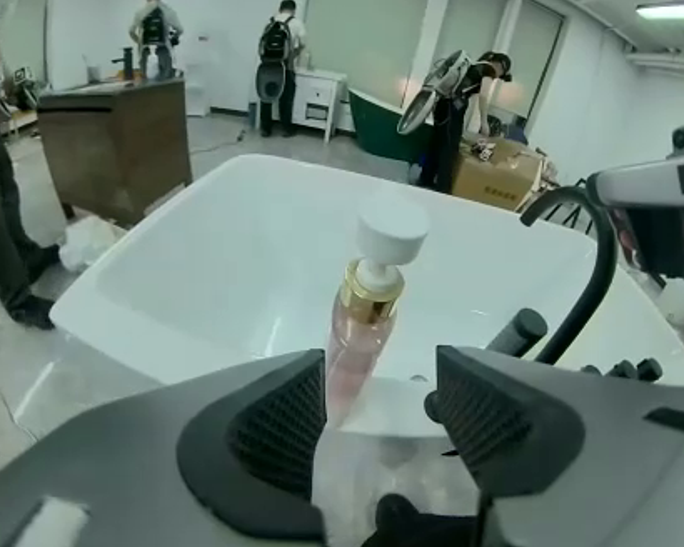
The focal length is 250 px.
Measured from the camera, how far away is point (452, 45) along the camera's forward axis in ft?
7.317

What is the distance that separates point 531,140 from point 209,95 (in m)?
4.814

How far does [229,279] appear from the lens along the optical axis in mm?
730

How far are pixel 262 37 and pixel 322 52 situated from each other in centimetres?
101.2

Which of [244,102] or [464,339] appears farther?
[244,102]

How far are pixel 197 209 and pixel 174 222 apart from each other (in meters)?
0.089

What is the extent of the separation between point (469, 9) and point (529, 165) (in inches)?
93.74

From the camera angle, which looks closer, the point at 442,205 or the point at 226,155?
the point at 442,205

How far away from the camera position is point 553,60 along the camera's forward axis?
6.195ft

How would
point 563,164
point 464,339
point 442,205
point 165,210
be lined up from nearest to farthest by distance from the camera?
point 165,210 < point 442,205 < point 464,339 < point 563,164

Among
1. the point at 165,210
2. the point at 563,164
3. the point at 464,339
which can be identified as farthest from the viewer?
the point at 563,164

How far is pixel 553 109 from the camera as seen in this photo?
2.249 meters

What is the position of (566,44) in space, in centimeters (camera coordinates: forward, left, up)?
(161.2, -284.7, 285.1)

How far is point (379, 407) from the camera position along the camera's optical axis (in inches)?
11.71

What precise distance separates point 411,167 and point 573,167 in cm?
273.7

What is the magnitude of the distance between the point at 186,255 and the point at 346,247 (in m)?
0.537

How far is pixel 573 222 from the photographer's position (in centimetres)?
215.2

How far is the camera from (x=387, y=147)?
2668mm

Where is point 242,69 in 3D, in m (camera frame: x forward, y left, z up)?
(2.723, 1.485, 2.754)

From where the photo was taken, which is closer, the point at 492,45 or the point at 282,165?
the point at 282,165

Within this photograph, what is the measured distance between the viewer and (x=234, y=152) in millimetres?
2308

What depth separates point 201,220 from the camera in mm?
591

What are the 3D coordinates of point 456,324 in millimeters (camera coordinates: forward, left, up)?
(983, -465, -223)
